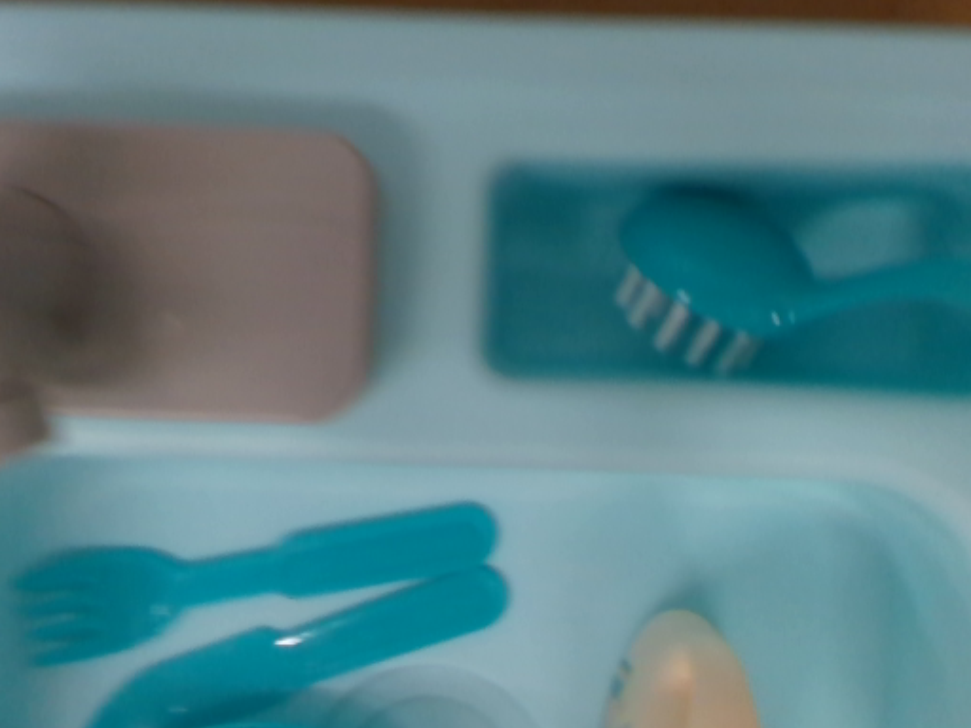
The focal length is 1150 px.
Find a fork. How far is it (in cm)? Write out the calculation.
Pixel: (95, 601)
Edges: (23, 617), (484, 508)
Size in pixels = sqrt((484 - 23)^2 + (617 - 508)^2) = 474 px
Actual size ≈ 10.7 cm
Distance from the camera = focal length * actual size / size in pixels = 1150 * 10.7 / 474 = 26.0 cm
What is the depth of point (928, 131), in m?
0.201
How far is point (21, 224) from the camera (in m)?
0.172
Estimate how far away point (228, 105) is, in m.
0.197
